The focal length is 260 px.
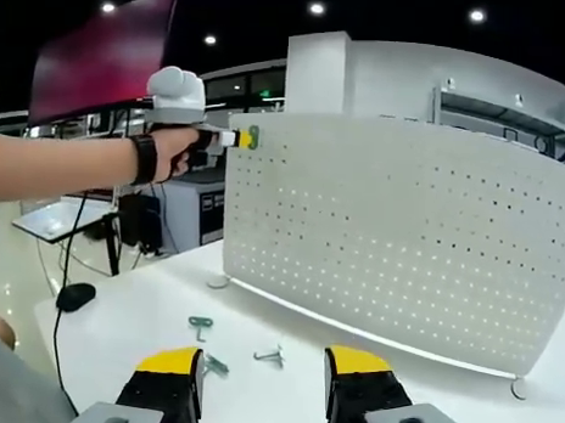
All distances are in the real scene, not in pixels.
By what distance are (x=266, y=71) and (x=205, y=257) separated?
379.9cm

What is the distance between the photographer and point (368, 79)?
251.9cm

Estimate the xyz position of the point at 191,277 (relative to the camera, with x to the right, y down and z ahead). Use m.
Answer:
(-0.213, 0.156, 0.565)

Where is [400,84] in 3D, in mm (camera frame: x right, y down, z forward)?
(1295, -1398, 2352)

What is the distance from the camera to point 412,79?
226.8 cm

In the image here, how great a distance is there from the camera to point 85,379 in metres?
0.22

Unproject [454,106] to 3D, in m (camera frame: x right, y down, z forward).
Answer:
(1.639, -1.018, 1.885)

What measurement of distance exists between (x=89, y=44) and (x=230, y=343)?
34.84 inches

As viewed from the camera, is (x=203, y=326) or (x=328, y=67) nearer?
(x=203, y=326)

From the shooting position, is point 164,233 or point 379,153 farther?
point 164,233

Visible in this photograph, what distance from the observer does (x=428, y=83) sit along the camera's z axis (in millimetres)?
2189

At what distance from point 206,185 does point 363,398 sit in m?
2.37

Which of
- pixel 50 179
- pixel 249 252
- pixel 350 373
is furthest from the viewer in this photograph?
pixel 249 252

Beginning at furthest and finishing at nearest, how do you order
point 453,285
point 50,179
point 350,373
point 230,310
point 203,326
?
point 230,310 → point 203,326 → point 453,285 → point 50,179 → point 350,373

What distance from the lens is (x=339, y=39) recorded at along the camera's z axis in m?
2.34

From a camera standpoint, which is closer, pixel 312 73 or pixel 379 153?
pixel 379 153

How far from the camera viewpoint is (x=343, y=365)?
0.08 meters

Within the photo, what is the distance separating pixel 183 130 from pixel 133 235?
8.619 ft

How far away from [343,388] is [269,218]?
42.7cm

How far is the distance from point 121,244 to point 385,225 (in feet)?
9.66

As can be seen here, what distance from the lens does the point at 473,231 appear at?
30.0 cm

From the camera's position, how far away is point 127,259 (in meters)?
2.18

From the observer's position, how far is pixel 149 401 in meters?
0.06
